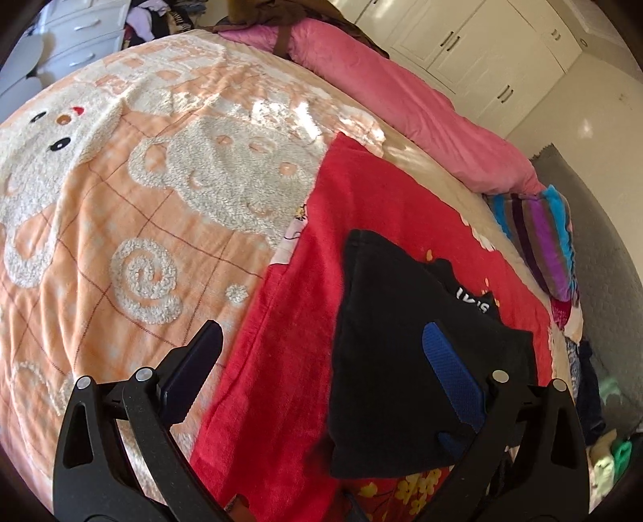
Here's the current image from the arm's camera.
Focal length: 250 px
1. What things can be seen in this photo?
There is a bed with a patterned peach cover, a red cloth, a folded black garment, a rolled pink blanket, a striped cushion, white cupboards and drawers, and black gripper jaws.
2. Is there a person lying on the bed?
No, nobody is lying on the bed.
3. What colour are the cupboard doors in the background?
The cupboard doors are white.
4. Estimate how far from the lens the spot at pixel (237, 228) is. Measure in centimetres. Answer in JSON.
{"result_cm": 21.6}
